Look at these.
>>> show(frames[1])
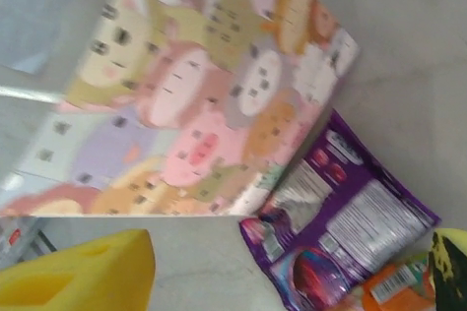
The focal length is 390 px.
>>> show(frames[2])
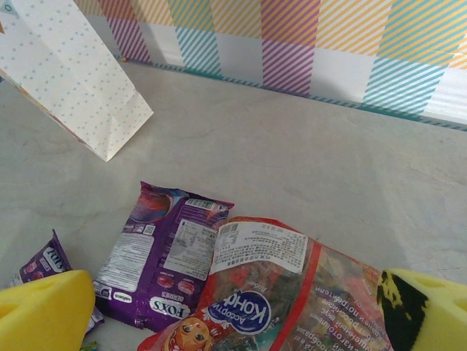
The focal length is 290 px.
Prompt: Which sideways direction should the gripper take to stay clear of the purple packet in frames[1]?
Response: Left

